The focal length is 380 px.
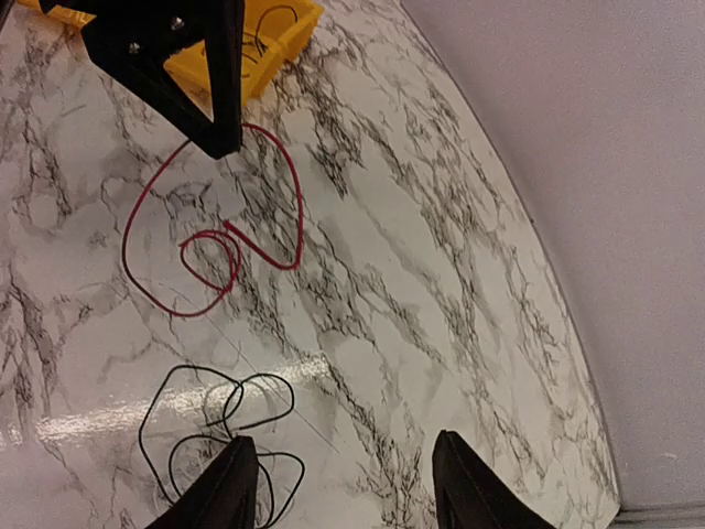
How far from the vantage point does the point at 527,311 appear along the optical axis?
17.69 inches

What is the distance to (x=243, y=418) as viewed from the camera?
0.859 ft

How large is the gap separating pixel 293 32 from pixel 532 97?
389mm

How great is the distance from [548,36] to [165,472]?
708mm

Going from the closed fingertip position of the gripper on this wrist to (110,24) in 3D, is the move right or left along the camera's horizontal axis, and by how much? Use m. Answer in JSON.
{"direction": "left", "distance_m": 0.097}

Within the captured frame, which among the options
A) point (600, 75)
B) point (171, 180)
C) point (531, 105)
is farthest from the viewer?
point (531, 105)

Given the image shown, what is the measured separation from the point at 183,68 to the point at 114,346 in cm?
26.7

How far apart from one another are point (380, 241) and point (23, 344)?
335 mm

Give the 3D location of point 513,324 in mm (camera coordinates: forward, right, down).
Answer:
(430, 208, 77)

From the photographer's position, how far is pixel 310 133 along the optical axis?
1.321 feet

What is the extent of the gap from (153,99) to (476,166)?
47.8 centimetres

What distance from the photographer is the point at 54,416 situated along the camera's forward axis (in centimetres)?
19.8

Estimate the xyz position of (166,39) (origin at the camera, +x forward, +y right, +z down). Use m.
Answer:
(0.130, -0.075, -0.094)

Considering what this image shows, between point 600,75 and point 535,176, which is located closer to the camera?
point 600,75

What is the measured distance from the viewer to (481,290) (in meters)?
0.425

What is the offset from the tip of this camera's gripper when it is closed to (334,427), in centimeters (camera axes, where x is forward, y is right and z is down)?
(19.5, -0.9, 8.2)

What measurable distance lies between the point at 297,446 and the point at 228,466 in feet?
0.719

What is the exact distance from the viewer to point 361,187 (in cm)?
40.3

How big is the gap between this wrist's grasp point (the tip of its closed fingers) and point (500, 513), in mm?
47

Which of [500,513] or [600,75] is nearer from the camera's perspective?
[500,513]

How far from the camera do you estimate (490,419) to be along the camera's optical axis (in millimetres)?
359

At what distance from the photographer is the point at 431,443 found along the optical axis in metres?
0.318

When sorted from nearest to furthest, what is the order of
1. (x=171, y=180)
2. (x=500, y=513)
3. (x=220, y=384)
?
1. (x=500, y=513)
2. (x=220, y=384)
3. (x=171, y=180)

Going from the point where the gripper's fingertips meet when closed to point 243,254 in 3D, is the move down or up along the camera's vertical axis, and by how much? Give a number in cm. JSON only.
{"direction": "up", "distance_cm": 5.8}

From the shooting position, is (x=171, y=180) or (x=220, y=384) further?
(x=171, y=180)

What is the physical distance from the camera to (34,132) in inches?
10.26

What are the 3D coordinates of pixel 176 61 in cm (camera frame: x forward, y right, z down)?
(32.0, -16.7, -20.1)
